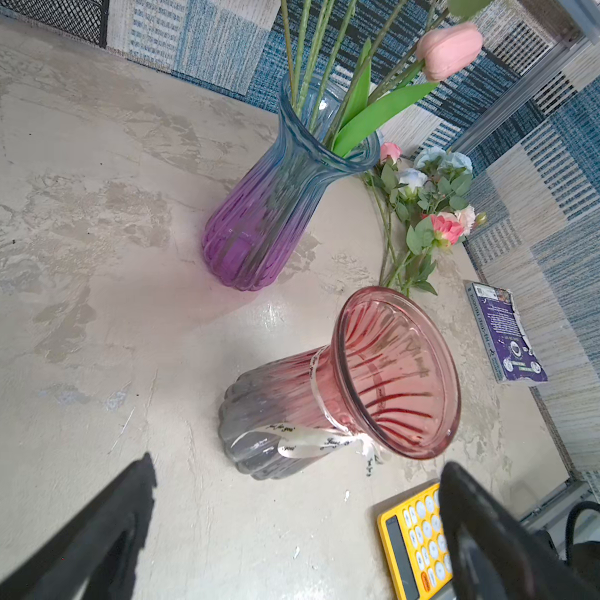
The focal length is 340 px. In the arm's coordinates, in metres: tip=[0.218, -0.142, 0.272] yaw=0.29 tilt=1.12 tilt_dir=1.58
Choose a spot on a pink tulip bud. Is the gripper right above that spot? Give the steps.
Pink tulip bud: pixel (449, 48)
Where the gripper would land: (140, 515)
Gap right in the image: about 0.107 m
Gap up in the image: about 0.267 m
Image right, in the arm's axes = (cos(yaw), sin(yaw)) = (cos(0.29), sin(0.29)) = (0.958, 0.286)
Image up, in the arm's axes = (-sin(yaw), cos(yaw)) = (-0.286, 0.958)
Move = gap right * image right + gap up * image up = 0.107 * (0.958, 0.286) + 0.267 * (-0.286, 0.958) = (0.026, 0.286) m
New position = tip + move = (0.218, -0.142) + (0.026, 0.286) = (0.244, 0.144) m
Length of the move = sqrt(0.026^2 + 0.286^2) = 0.287 m
Lined up (within 0.02 m)? 0.287 >= 0.02, so no
